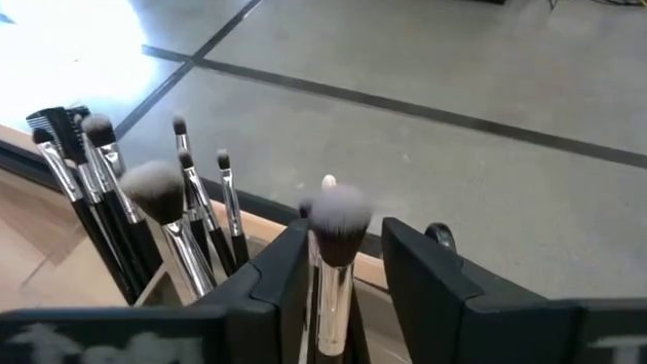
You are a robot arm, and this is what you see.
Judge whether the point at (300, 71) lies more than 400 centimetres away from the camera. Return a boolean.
false
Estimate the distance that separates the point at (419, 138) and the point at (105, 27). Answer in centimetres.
209
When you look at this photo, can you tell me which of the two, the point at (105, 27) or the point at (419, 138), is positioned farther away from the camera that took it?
point at (105, 27)
